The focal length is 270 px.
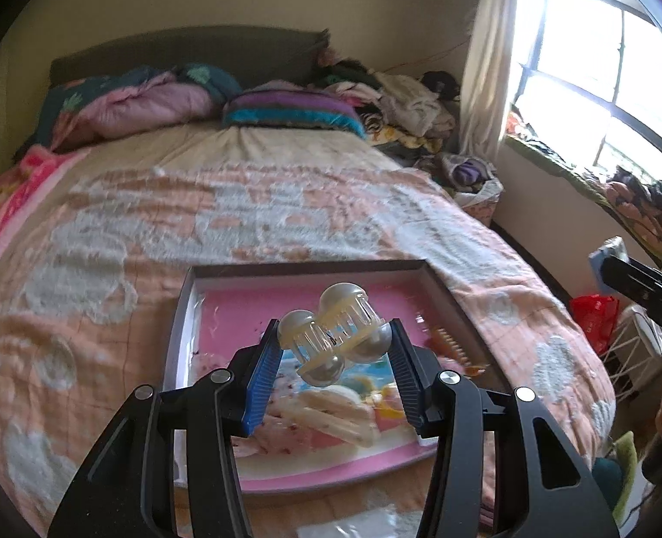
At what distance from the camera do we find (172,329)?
20.3 cm

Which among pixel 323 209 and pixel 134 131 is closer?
pixel 323 209

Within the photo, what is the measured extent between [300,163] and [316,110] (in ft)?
1.603

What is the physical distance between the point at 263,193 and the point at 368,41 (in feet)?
6.650

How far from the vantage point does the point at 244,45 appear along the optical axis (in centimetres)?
124.6

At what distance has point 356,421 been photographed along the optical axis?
17.6cm

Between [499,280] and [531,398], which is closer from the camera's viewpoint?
[531,398]

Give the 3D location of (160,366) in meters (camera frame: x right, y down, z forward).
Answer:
(-0.161, 0.093, 0.202)

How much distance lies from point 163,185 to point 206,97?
2.412 feet

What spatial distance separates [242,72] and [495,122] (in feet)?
5.619

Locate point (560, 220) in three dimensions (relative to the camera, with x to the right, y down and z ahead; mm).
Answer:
(1385, -283, 1144)

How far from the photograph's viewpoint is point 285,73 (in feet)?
4.761

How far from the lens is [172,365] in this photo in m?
0.184

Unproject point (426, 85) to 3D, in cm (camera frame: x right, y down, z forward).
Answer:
(71.5, -135.8, 154.6)

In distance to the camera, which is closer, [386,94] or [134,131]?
[134,131]

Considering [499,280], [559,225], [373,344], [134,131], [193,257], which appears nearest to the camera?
[373,344]

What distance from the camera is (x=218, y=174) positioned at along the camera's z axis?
1.686 feet

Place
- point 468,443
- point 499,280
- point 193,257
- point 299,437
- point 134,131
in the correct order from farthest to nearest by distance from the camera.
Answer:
point 134,131, point 499,280, point 193,257, point 299,437, point 468,443

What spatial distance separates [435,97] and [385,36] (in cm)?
75.3

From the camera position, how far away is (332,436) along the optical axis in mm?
179

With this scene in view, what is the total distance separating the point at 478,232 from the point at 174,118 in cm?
118.0

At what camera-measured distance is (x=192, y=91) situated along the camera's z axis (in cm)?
82.1

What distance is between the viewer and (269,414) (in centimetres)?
17.4
